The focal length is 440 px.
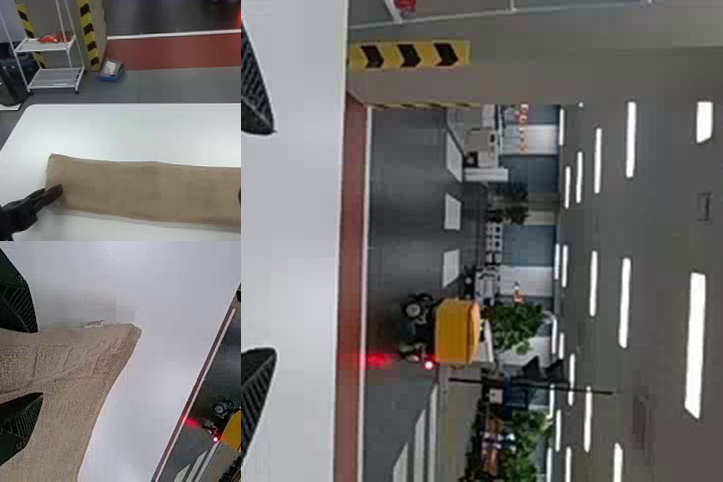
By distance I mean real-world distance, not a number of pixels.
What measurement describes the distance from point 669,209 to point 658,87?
2.619 m

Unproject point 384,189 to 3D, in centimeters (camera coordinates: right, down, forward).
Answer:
(-87.0, -45.4, 381.3)

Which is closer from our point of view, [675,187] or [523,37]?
[523,37]

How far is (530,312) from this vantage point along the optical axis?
9544 millimetres

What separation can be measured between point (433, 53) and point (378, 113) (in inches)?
62.14

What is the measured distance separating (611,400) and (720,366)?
12.905 feet

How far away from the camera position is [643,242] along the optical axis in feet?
19.032

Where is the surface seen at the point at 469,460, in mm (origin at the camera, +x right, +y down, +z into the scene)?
(-330, 5232, 10345)

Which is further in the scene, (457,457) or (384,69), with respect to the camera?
(457,457)

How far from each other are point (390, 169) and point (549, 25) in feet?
7.275

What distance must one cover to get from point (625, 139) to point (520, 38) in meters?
5.554

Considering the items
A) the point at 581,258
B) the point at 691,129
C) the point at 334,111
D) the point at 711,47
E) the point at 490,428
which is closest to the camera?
the point at 334,111

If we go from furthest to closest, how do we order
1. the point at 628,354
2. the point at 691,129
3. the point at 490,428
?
the point at 490,428, the point at 628,354, the point at 691,129

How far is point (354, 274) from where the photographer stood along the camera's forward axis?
3155mm

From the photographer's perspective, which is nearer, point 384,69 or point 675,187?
point 384,69

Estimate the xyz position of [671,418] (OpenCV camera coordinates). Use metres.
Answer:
(1.922, 1.815, 4.597)

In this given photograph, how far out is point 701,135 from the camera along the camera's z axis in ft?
13.038

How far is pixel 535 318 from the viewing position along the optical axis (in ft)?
31.184

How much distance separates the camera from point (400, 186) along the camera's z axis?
4.313m

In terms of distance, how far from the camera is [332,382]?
0.584m

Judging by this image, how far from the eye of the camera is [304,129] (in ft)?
1.556

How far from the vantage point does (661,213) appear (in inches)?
201.59

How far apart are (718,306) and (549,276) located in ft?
33.114
